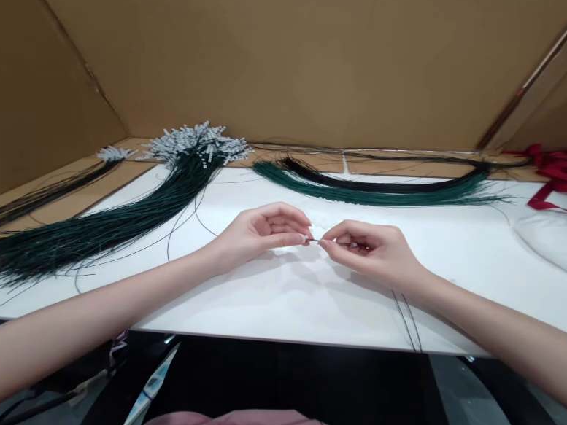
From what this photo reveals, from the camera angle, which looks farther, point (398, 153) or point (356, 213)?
point (398, 153)

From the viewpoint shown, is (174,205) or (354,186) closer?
(174,205)

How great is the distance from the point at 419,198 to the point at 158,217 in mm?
442

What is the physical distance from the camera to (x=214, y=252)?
0.759ft

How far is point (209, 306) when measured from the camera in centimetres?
24.6

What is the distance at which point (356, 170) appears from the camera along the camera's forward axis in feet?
1.654

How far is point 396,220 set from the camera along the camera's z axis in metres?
0.356

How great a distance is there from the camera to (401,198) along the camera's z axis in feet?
1.342

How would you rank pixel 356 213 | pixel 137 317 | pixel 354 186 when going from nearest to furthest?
pixel 137 317
pixel 356 213
pixel 354 186

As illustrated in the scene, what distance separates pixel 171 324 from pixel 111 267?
0.452ft

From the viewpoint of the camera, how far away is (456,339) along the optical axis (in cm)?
20.8

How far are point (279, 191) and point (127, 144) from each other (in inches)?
19.90

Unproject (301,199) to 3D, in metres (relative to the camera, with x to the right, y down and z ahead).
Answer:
(0.033, -0.030, 0.408)

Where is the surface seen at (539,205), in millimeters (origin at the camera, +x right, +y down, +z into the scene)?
(461, -17, 388)

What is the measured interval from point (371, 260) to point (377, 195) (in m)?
0.247

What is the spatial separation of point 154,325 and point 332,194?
34.4cm

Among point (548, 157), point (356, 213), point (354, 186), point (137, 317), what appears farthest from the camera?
point (548, 157)

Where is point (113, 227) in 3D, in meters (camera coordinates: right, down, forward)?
(-0.223, 0.026, 0.316)

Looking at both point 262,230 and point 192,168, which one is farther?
point 192,168

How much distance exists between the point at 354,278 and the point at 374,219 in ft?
0.454

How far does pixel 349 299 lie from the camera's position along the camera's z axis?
246 millimetres

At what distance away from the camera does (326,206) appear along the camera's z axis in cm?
39.0

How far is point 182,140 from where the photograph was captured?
20.48 inches
